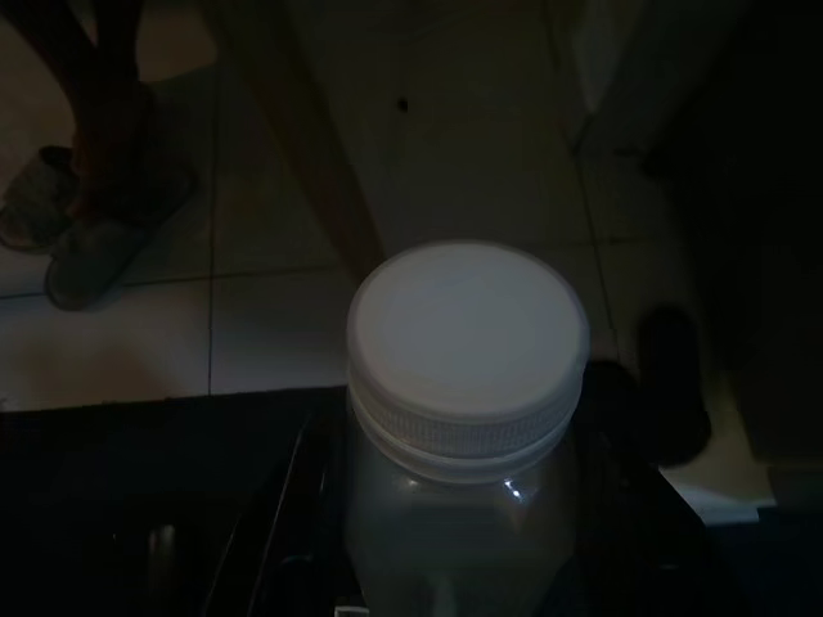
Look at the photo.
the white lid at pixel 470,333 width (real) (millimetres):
32
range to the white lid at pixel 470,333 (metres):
0.072
